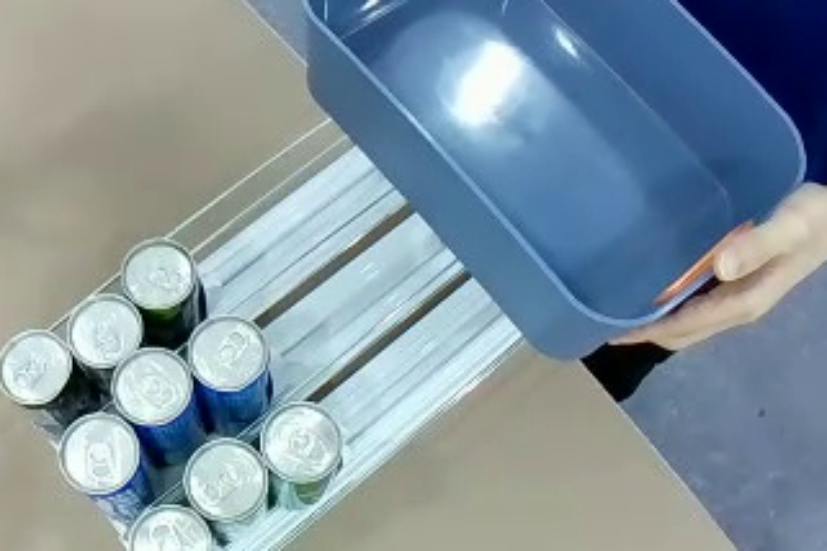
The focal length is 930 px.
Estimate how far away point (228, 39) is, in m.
0.83
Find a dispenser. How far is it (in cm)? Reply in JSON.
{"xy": [374, 276], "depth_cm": 75.3}
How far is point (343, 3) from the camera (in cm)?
56.1
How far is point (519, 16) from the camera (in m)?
0.60
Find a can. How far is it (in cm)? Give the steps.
Location: (158, 433)
Edges: (134, 426), (194, 383)
Size in the image = √((194 - 134)² + (426 - 383)²) = 74 px
Real size ≈ 4.7 cm
Depth = focal length × real size / size in the image = 930 × 4.7 / 74 = 59.1 cm
